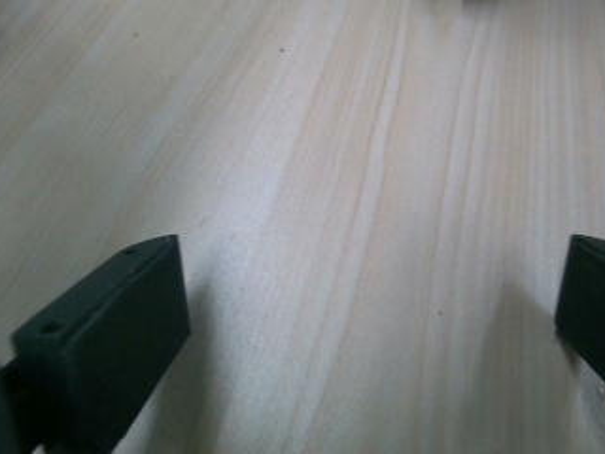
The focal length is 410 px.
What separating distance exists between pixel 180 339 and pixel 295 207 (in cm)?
4.6

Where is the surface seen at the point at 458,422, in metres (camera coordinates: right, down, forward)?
(0.035, 0.043, 0.088)

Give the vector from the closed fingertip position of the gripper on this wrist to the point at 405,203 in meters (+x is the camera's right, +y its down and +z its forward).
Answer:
(0.012, -0.014, 0.002)

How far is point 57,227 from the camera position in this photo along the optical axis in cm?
11.6

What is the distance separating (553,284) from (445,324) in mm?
31

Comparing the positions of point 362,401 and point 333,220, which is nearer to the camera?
point 362,401

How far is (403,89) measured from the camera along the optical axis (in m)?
0.135

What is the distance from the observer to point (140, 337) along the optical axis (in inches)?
2.82

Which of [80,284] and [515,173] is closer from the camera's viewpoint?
[80,284]

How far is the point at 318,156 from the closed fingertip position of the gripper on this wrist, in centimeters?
3.3

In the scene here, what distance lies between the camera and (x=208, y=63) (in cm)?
14.4

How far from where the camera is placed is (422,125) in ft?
0.418

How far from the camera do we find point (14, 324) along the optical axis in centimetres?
10.4

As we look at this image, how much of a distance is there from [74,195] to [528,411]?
0.130 metres

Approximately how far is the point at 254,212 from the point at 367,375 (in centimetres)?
5.2

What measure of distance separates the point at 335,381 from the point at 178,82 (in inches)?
4.23

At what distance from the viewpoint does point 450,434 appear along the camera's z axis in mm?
87

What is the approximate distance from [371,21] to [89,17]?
0.343ft

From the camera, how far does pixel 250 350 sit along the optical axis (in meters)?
0.098

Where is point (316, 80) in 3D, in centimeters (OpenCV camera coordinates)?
(0.5, -4.9, 13.8)

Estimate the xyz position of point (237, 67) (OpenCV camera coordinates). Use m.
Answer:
(-0.022, -0.055, 0.142)

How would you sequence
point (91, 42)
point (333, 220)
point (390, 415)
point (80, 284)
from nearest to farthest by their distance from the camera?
point (80, 284) < point (390, 415) < point (333, 220) < point (91, 42)

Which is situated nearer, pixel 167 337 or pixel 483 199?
pixel 167 337

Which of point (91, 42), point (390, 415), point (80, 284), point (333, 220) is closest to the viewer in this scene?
point (80, 284)

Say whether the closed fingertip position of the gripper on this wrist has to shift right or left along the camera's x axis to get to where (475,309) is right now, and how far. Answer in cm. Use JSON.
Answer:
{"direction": "right", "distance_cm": 2.6}

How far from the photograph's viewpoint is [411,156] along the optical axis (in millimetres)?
122

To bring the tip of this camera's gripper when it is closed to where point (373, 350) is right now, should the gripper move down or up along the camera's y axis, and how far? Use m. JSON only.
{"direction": "down", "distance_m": 0.022}
